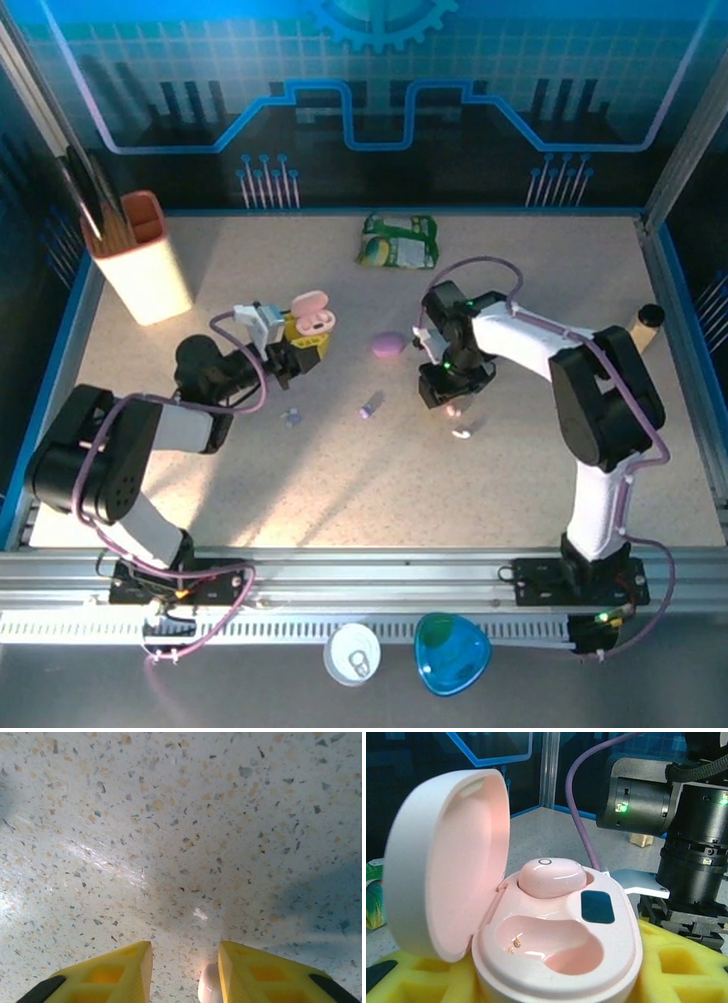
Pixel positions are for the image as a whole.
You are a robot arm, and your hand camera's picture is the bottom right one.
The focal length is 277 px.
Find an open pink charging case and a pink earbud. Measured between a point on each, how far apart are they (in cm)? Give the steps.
Open pink charging case: at (512, 898), depth ≈ 7.8 cm
Pink earbud: at (548, 877), depth ≈ 8.0 cm
Offset in the image plane ≈ 1.1 cm
Depth offset = 8.0 − 7.8 = 0.2 cm
Straight-line distance = √(offset in the image plane² + depth offset²) = √(1.1² + 0.2²) = 1.1 cm
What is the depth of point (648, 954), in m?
0.06
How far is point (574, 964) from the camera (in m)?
0.06
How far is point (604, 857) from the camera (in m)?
0.57
